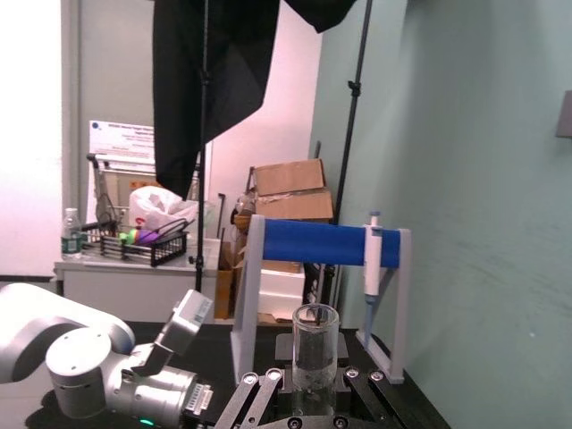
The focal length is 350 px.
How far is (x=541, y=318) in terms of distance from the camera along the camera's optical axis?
71.2 cm

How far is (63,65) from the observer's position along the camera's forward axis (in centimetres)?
238.9

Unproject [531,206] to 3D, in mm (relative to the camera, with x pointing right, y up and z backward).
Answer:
(523, 31, -754)

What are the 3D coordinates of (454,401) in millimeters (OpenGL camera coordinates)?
(446, -492, -943)

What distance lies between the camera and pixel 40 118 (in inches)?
96.74

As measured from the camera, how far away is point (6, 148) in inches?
96.40

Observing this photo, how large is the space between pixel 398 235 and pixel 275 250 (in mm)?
234

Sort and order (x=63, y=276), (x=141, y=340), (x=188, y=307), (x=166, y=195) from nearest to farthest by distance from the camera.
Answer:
(x=188, y=307), (x=141, y=340), (x=63, y=276), (x=166, y=195)

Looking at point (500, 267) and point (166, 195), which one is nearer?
point (500, 267)

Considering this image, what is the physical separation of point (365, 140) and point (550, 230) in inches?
41.62

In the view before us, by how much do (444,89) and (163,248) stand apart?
3.591 ft

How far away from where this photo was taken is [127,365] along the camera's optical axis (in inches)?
13.86

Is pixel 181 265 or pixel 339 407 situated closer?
pixel 339 407

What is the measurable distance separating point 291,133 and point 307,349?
2693 mm

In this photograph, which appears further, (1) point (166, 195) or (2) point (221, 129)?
(1) point (166, 195)

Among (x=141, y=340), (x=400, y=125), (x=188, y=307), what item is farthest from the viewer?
(x=400, y=125)

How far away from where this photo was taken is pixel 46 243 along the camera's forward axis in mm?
2624

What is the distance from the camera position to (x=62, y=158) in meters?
2.527

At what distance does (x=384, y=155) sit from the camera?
1457 millimetres

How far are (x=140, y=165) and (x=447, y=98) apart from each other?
1.721 m

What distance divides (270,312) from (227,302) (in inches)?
19.88

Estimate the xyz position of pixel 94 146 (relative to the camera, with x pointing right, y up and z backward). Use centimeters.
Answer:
(-147.0, 55.8, -263.1)

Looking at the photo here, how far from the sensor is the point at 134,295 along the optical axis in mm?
1235
